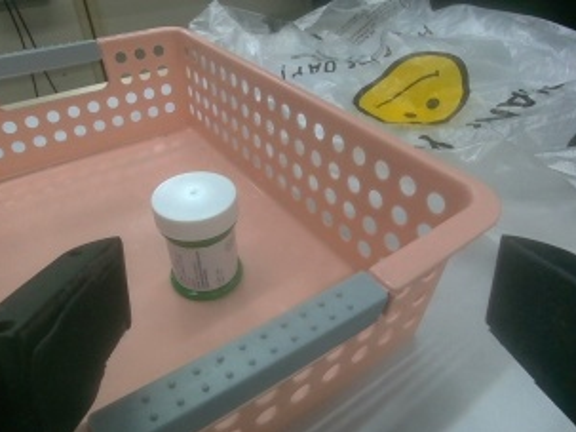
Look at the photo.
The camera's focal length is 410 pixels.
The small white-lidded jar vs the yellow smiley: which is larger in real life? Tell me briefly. the yellow smiley
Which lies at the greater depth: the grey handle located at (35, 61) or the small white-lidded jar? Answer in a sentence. The grey handle is the more distant one.
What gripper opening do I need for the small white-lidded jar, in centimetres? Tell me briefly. Around 3.2cm across.
